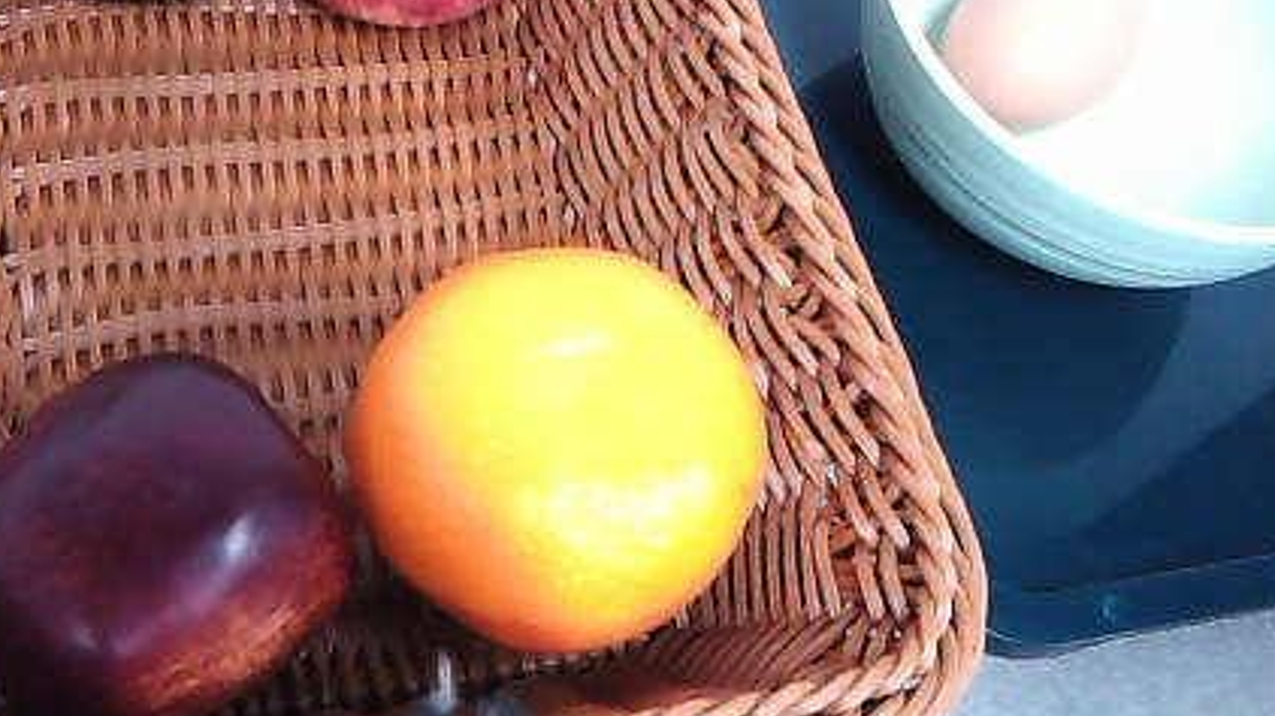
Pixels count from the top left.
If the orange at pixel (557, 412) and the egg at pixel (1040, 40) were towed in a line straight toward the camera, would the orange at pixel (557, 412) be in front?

yes

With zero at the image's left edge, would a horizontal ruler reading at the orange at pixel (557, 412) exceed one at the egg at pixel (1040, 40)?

no

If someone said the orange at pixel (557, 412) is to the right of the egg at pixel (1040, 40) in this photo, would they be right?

no

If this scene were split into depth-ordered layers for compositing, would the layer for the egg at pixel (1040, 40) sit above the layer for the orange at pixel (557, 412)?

no

